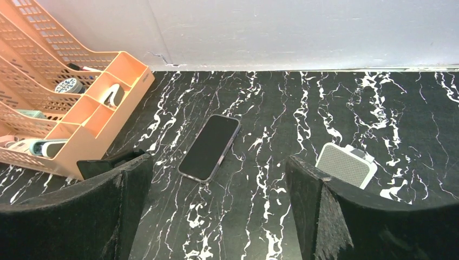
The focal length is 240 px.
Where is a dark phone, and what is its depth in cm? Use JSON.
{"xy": [209, 147], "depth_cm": 46.3}
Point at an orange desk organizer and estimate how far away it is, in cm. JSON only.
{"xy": [82, 114], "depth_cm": 52.8}
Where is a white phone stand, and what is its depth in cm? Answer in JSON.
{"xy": [346, 165], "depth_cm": 30.5}
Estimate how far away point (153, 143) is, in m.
0.514
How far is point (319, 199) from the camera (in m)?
0.095
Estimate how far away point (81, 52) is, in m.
0.657
